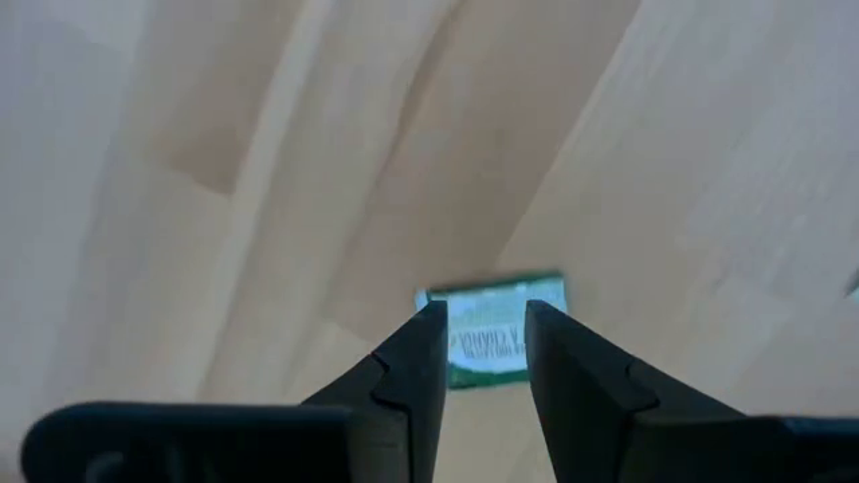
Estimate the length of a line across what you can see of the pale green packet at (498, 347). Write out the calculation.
True size ≈ 3.6 cm
Endpoints: (488, 284), (504, 383)
Apparent size = √((504 - 488)² + (383 - 284)²) = 100 px
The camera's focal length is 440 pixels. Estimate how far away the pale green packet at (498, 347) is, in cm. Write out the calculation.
Distance from the camera = focal length · true size / apparent size = 440 · 3.6 / 100 = 15.8 cm
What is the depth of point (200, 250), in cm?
15.3
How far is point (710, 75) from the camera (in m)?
0.129
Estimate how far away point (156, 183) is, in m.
0.149
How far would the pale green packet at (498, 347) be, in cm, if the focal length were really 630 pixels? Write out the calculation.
Distance from the camera = focal length · true size / apparent size = 630 · 3.6 / 100 = 22.7 cm
